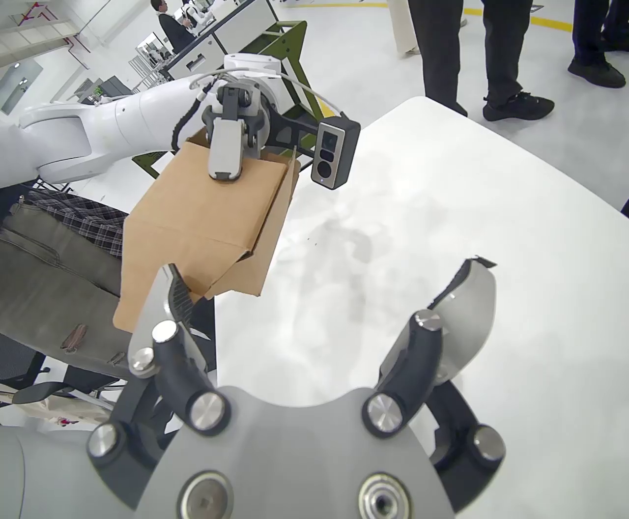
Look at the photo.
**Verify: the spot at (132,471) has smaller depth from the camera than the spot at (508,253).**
Yes.

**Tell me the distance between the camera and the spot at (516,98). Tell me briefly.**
The depth is 977 mm.

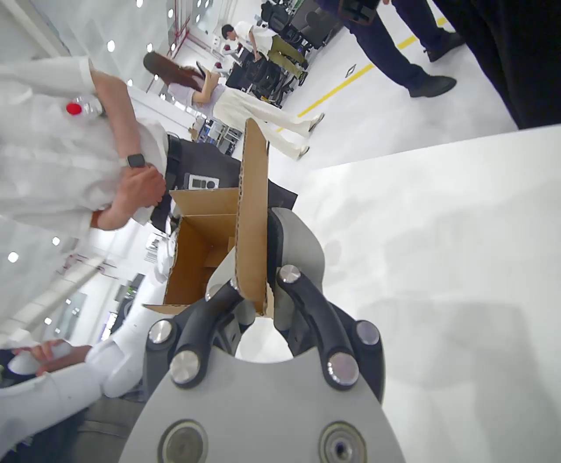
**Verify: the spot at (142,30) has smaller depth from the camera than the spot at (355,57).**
No.

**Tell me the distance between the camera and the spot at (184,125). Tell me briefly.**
The depth is 4612 mm.

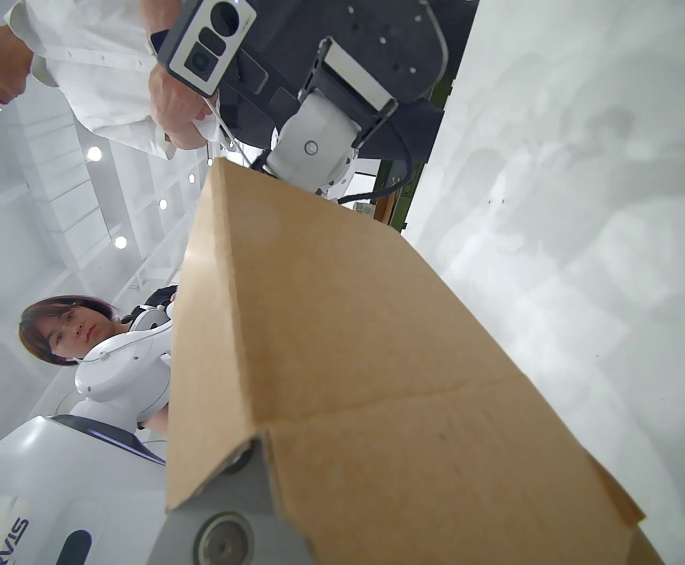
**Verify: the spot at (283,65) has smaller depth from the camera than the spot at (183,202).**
Yes.

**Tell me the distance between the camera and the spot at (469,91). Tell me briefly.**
The depth is 367 mm.

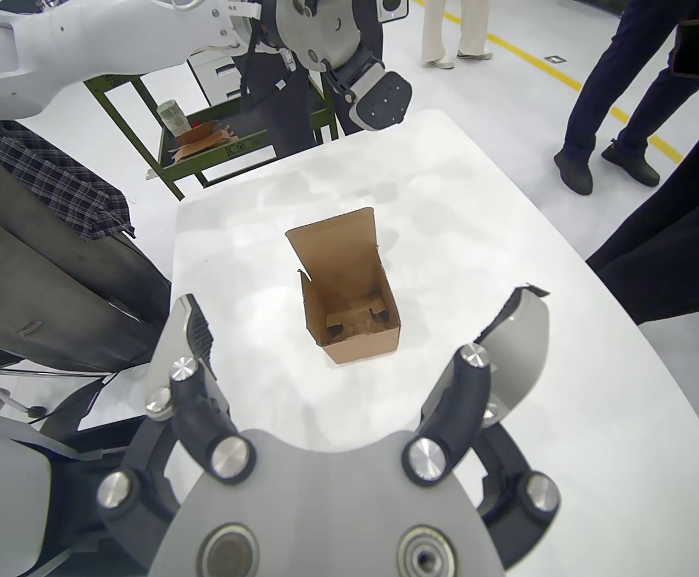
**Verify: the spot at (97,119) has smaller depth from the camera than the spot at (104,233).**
No.

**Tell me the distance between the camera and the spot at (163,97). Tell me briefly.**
The depth is 2143 mm.

